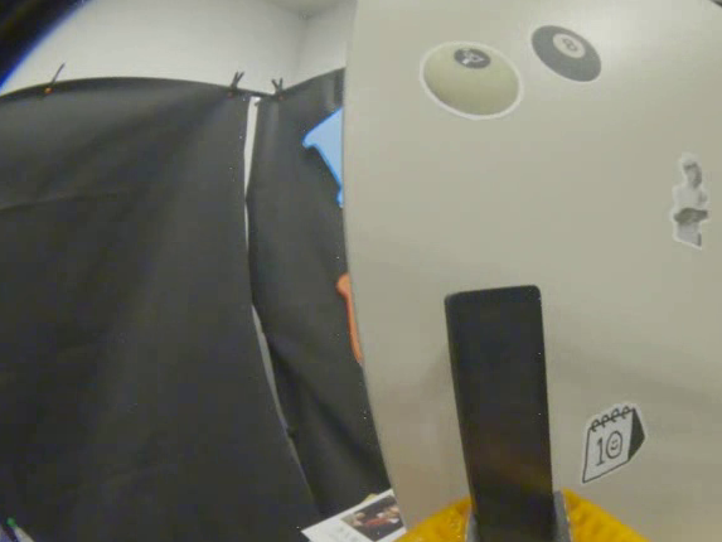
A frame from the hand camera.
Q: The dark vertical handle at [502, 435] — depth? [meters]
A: 0.110 meters
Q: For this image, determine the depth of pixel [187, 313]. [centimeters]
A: 94.3 centimeters
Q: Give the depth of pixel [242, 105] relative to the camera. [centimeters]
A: 112.5 centimeters
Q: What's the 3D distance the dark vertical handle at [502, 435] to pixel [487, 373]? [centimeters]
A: 2.4 centimeters
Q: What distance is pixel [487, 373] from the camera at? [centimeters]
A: 11.3 centimeters
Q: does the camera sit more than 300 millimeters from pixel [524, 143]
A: No
